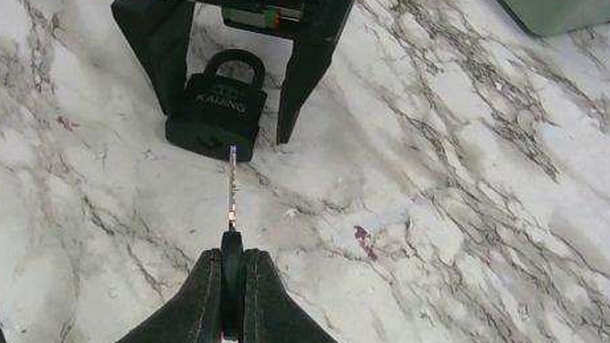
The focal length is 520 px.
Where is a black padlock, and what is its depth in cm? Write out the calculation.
Pixel: (215, 117)
Edges: (183, 92), (261, 112)
Apparent span = √((261 - 183)² + (112 - 92)²) = 81 px
Physical span ≈ 5.1 cm
Depth = focal length × physical span / apparent span = 520 × 5.1 / 81 = 32.7 cm
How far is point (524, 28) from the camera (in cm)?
46.8
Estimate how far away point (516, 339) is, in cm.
31.7
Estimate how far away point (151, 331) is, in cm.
8.9
